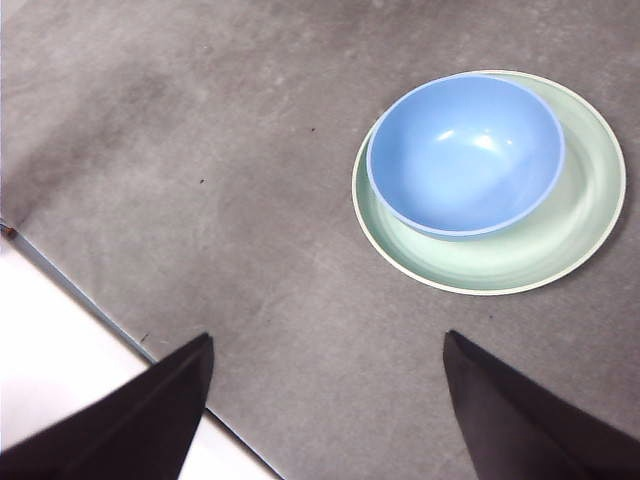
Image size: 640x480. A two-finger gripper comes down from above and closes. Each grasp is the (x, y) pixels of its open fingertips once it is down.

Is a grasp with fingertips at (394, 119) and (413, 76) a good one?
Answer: No

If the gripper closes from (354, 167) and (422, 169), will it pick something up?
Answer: Yes

